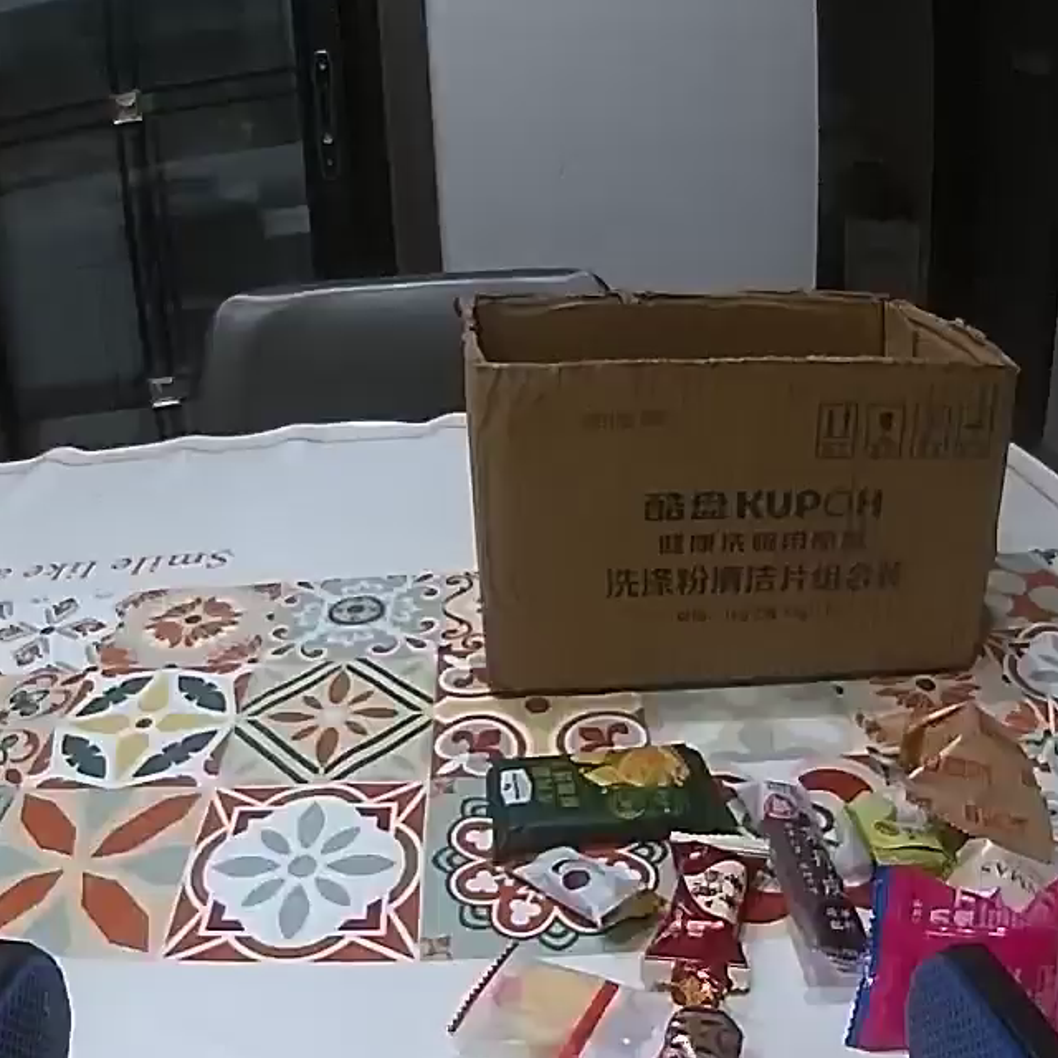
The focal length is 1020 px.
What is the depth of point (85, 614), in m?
0.555
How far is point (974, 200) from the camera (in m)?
2.891
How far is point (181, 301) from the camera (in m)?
1.602
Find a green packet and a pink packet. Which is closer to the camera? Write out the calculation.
Green packet: pixel (642, 794), depth ≈ 37.2 cm
Pink packet: pixel (926, 913), depth ≈ 27.5 cm
Depths: 27.5 < 37.2
Answer: pink packet
